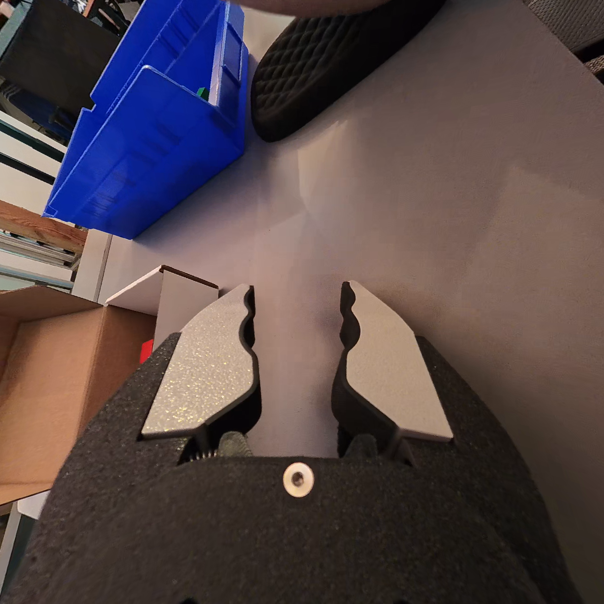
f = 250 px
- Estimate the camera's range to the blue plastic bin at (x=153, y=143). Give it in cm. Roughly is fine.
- 25 centimeters
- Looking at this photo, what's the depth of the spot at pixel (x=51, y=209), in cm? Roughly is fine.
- 34 centimeters
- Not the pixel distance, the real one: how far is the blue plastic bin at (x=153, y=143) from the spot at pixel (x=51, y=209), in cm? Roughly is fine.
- 21 centimeters
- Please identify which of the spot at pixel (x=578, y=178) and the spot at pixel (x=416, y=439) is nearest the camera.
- The spot at pixel (x=416, y=439)
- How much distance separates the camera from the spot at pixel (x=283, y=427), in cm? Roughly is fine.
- 16 centimeters
